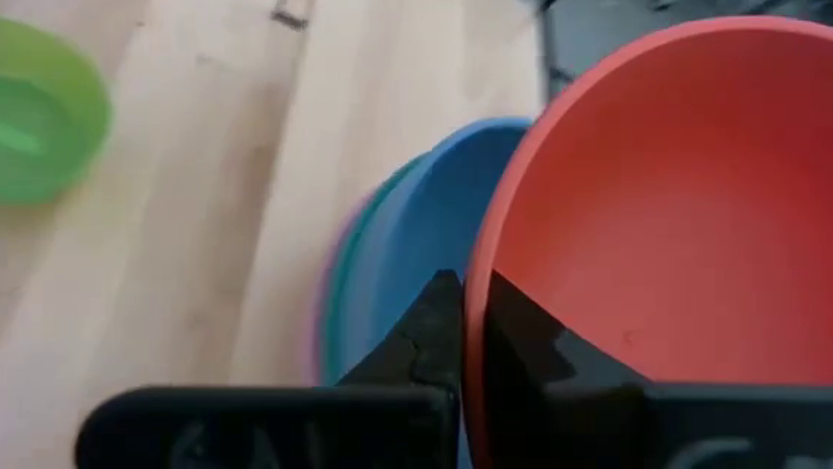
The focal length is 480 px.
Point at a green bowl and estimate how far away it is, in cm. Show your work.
Position in the image: (22, 102)
Edges: (23, 24), (23, 202)
Apparent size = 202 - 24 = 178 px
Actual size ≈ 11.1 cm
Distance = focal length · actual size / apparent size = 480 · 11.1 / 178 = 29.9 cm
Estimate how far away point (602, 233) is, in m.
0.13
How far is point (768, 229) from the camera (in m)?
0.14
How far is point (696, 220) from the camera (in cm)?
14.0
